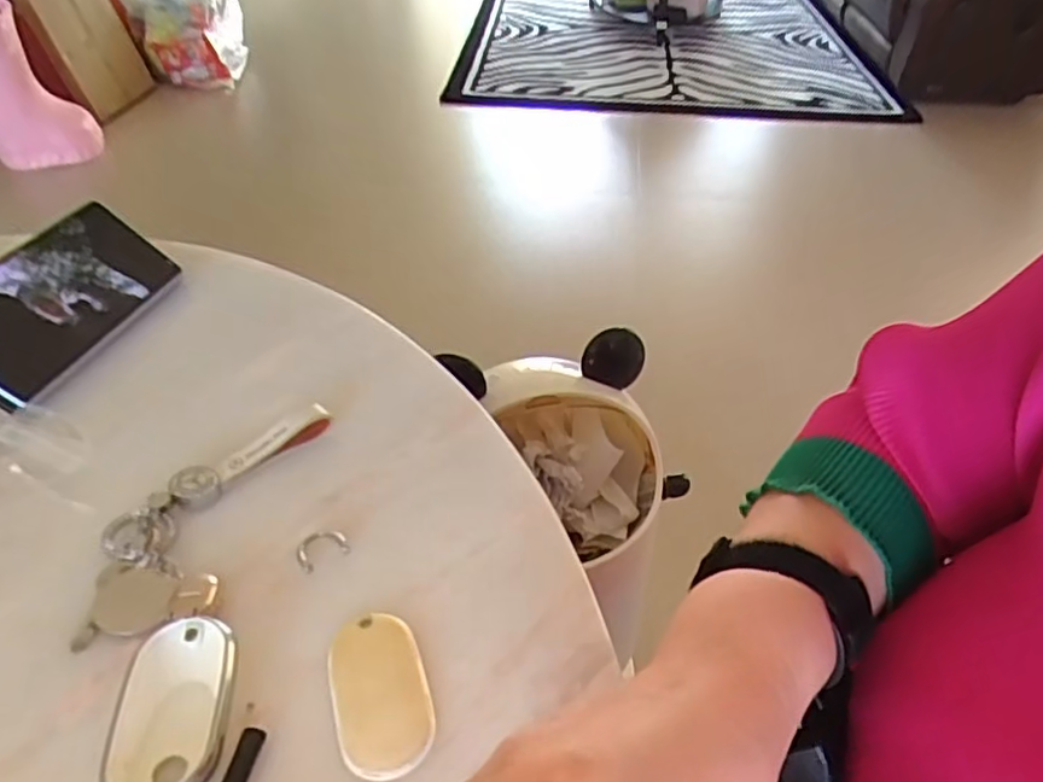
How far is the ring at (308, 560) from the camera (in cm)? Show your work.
Endpoints: (297, 563), (346, 536)
Real size ≈ 2.9 cm
Size in the image = √((346 - 297)² + (563 - 536)²) = 56 px
Focal length ≈ 740 px
Distance from the camera = focal length · real size / size in the image = 740 · 2.9 / 56 = 38.3 cm
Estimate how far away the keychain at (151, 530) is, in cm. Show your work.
Endpoints: (72, 649), (330, 413)
Real size ≈ 18.6 cm
Size in the image = √((330 - 72)² + (649 - 413)²) = 350 px
Distance from the camera = focal length · real size / size in the image = 740 · 18.6 / 350 = 39.3 cm
